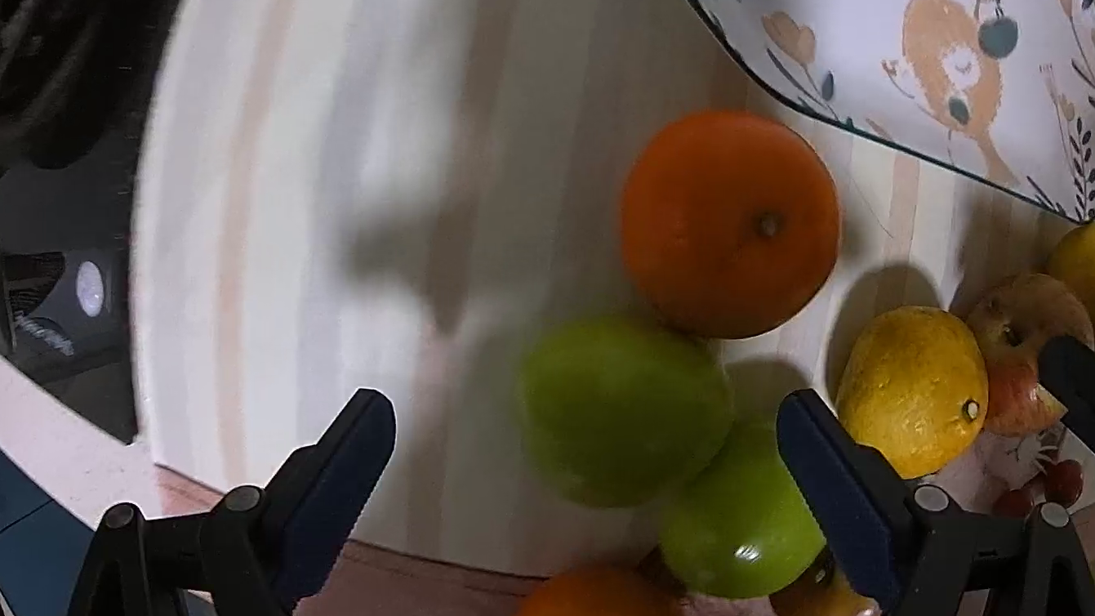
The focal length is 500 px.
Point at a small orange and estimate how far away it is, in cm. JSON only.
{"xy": [727, 206], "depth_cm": 11.2}
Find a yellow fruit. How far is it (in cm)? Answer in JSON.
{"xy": [913, 390], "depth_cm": 12.5}
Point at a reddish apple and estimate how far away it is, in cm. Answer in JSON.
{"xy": [999, 323], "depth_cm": 14.1}
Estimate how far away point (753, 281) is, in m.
0.115
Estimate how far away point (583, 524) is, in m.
0.164
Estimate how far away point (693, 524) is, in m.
0.125
